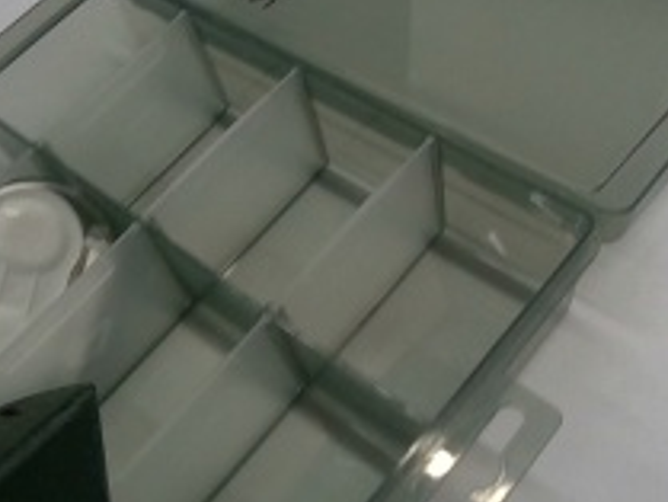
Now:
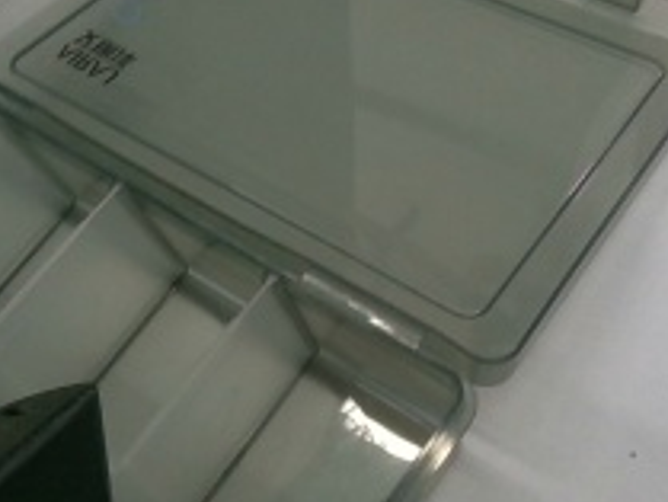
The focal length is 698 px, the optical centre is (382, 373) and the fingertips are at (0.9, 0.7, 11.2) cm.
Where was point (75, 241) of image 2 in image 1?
[238, 127]
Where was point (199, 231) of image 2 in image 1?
[360, 112]
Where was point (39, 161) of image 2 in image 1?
[209, 66]
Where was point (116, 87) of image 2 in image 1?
[273, 11]
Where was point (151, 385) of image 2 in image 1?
[293, 253]
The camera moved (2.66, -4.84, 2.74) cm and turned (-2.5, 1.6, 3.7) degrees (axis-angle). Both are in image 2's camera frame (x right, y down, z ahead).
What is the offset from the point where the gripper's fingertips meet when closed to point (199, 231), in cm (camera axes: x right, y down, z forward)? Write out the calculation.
Match in image 1: (360, 112)
Lens distortion: small
Without the rotation = (360, 112) rotated by (2.5, -1.6, -3.7) degrees = (322, 79)
Shift in y = 79 - 231 = -152 px
Pixels from centre = 79 - 373 = -294 px
Depth = (focal length * move down - pixels from centre * move ahead) / shift = (698 * (-4.84) - (-294) * 2.74) / (-152) = (-3378.32 - (-805.56)) / (-152) = -2572.76 / (-152) = 16.9 cm
Right of the camera = (x - centre x) * depth / focal length = (199 - 382) * 16.9 / 698 = -4.4 cm
Down from the camera = (y - centre y) * depth / focal length = (231 - 373) * 16.9 / 698 = -3.4 cm
Offset = (right, down, depth) - fingertips = (-4.4, -3.4, 16.9) - (0.9, 0.7, 11.2) = (-5.3, -4.1, 5.7) cm
If I closed now, would that point be between the fingertips? no
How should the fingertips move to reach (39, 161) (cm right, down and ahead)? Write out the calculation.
Match in image 1: (209, 66)
Lens distortion: small
Without the rotation = (209, 66) rotated by (2.5, -1.6, -3.7) degrees = (163, 39)
Shift in x = 163 - 39 = 124 px
Pixels from centre = 163 - 382 = -219 px
Depth = (focal length * move right - pixels from centre * move ahead) / shift = (698 * 2.66 - (-219) * 2.74) / 124 = (1856.68 - (-600.06)) / 124 = 2456.74 / 124 = 19.8 cm
Right of the camera = (x - centre x) * depth / focal length = (39 - 382) * 19.8 / 698 = -9.7 cm
Down from the camera = (y - centre y) * depth / focal length = (161 - 373) * 19.8 / 698 = -6.0 cm
Offset = (right, down, depth) - fingertips = (-9.7, -6.0, 19.8) - (0.9, 0.7, 11.2) = (-10.6, -6.7, 8.6) cm
If I closed now, would that point be between the fingertips? no
